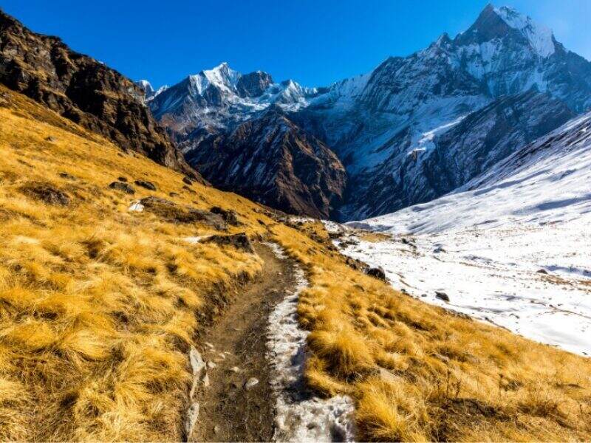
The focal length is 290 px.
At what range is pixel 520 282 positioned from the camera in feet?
119

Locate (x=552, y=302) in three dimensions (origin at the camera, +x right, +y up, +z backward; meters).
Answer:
(25.09, -7.88, -27.81)

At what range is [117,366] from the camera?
4.74 m

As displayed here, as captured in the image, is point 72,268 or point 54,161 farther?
point 54,161

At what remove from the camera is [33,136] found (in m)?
32.3

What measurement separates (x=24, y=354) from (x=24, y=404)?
33.2 inches

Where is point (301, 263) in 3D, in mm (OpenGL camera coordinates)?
(417, -2819, -18938)

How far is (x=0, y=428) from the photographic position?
345 centimetres

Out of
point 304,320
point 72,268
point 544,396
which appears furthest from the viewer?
point 304,320

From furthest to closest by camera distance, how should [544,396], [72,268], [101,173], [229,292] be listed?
[101,173] > [229,292] > [72,268] > [544,396]

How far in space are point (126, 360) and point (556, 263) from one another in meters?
64.8

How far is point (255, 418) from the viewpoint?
5.12m

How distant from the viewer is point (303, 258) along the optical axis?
19.8 m

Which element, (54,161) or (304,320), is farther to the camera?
(54,161)

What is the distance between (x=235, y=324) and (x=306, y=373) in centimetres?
363

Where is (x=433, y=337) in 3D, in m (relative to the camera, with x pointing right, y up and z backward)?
(4.98, -4.18, -10.31)

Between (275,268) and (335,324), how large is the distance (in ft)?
30.1

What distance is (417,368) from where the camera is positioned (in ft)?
22.8

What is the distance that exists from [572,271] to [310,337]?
57210mm

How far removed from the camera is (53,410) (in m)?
3.91

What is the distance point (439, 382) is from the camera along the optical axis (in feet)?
21.0

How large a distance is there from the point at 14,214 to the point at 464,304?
3140cm

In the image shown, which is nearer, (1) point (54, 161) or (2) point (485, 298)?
(1) point (54, 161)
